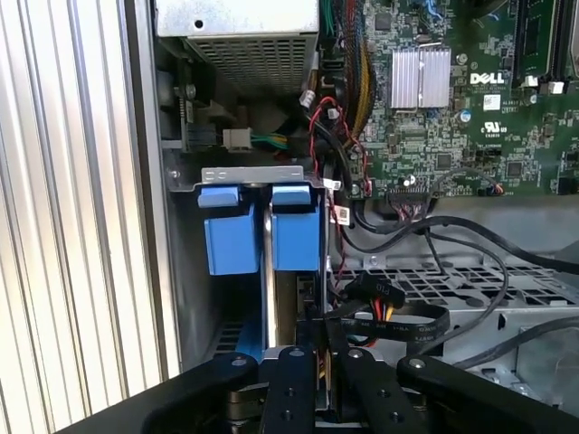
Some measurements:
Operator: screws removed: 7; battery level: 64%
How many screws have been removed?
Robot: 7 screws
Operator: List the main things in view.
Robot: Green circuit board, metal heatsink, cables, two blue plastic parts, vented metal box, black gripper
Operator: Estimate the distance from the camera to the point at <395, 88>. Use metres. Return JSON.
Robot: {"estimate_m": 0.274}
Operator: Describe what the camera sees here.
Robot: The camera looks down into an open computer case with a green circuit board at the upper right and many cables running across it. Two blue plastic parts sit side by side near the middle, below a metal box with a vented side. A black gripper reaches in from the bottom, and a ridged, light-coloured surface fills the left side.
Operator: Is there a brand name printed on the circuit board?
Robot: Yes, the board has DELL printed on it.
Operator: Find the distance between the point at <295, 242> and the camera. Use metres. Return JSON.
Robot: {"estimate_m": 0.161}
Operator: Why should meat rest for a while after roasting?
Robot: Resting helps the meat hold on to its juices when it is cut.
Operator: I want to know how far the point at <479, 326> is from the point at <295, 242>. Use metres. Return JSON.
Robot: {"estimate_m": 0.150}
